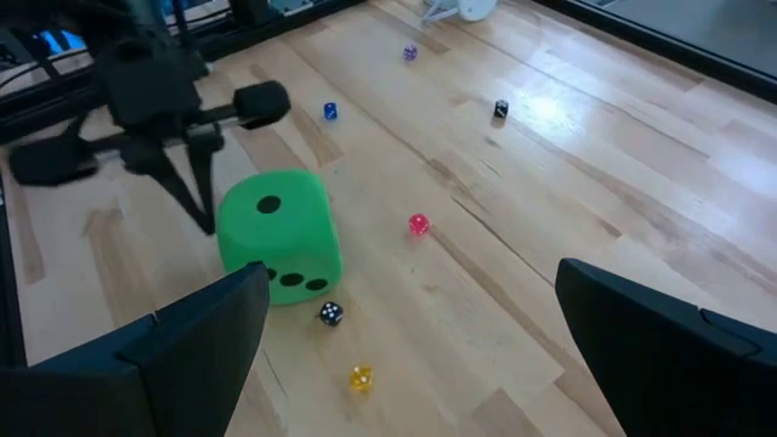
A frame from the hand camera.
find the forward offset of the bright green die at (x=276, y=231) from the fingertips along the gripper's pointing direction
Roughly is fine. 6 inches
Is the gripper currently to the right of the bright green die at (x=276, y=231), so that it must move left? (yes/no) Yes
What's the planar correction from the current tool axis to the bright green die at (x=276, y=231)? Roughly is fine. 3 inches left, 2 inches down
